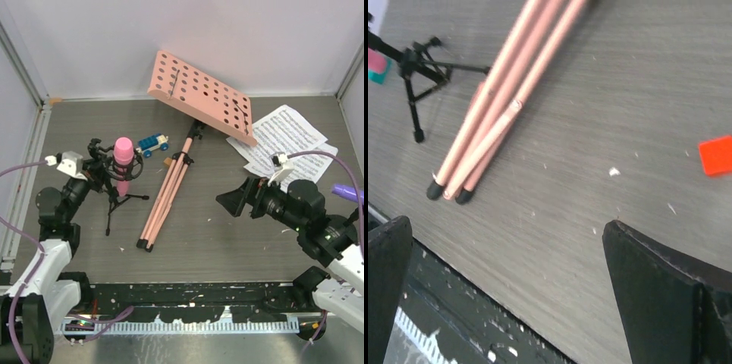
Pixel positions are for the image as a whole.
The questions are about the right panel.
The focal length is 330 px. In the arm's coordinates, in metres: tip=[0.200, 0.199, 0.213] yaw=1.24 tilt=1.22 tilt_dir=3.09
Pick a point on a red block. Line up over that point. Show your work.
Red block: at (719, 154)
Going straight down, the gripper lands at: (642, 247)
Gap right in the image ≈ 0.075 m
Gap up in the image ≈ 0.066 m
Image right, in the arm's axes = (cos(yaw), sin(yaw)) = (cos(1.24), sin(1.24)) = (0.325, 0.946)
Image up, in the arm's axes = (-sin(yaw), cos(yaw)) = (-0.946, 0.325)
Move = gap right · image right + gap up · image up = 0.075 · (0.325, 0.946) + 0.066 · (-0.946, 0.325) = (-0.038, 0.092) m
Target = tip + move = (0.200, 0.199) + (-0.038, 0.092) = (0.162, 0.291) m
Length of the move = √((-0.038)² + 0.092²) = 0.100 m
Lined up before the move (within 0.02 m)? 0.100 ≥ 0.02, so no
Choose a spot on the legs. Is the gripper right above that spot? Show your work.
Legs: at (493, 114)
Going straight down, the gripper lands at: (642, 247)
Gap right in the image ≈ -0.132 m
Gap up in the image ≈ 0.151 m
Image right, in the arm's axes = (cos(yaw), sin(yaw)) = (cos(1.24), sin(1.24)) = (0.325, 0.946)
Image up, in the arm's axes = (-sin(yaw), cos(yaw)) = (-0.946, 0.325)
Move = gap right · image right + gap up · image up = -0.132 · (0.325, 0.946) + 0.151 · (-0.946, 0.325) = (-0.186, -0.076) m
Target = tip + move = (0.200, 0.199) + (-0.186, -0.076) = (0.014, 0.123) m
Length of the move = √((-0.186)² + (-0.076)²) = 0.201 m
Lined up (within 0.02 m)? 0.201 ≥ 0.02, so no
